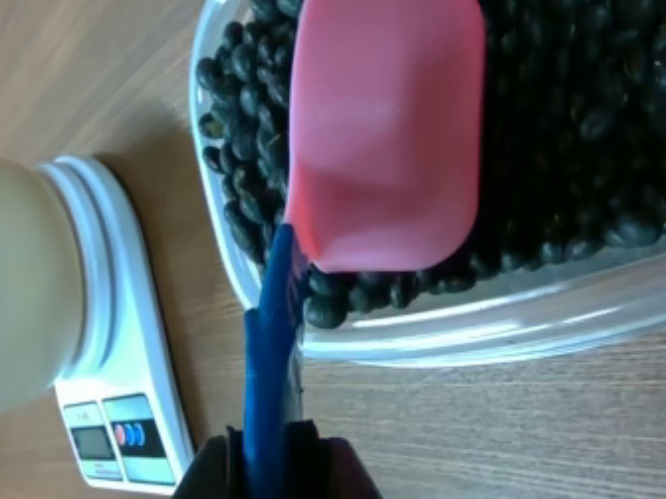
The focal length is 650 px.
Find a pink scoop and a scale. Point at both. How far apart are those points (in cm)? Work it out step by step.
Pink scoop: pixel (389, 50), depth ≈ 12.4 cm
Scale: pixel (115, 387), depth ≈ 38.8 cm
Offset across the image ≈ 17.6 cm
Depth offset = 38.8 - 12.4 = 26.4 cm
Straight-line distance = sqrt(offset across the image^2 + depth offset^2) = sqrt(17.6^2 + 26.4^2) = 31.7 cm
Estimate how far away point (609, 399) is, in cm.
18.6
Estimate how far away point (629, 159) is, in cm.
14.2
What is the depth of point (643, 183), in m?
0.139
